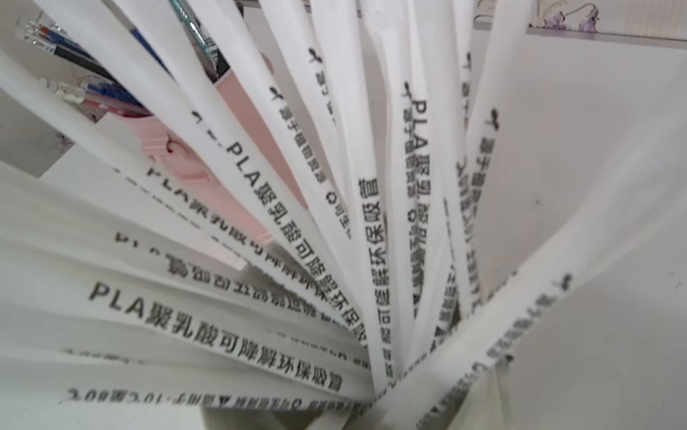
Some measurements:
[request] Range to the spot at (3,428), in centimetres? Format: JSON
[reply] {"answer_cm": 31.3}
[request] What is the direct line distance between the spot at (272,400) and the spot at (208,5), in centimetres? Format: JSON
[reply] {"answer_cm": 11.8}
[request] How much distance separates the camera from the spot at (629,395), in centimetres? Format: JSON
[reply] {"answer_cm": 20.9}
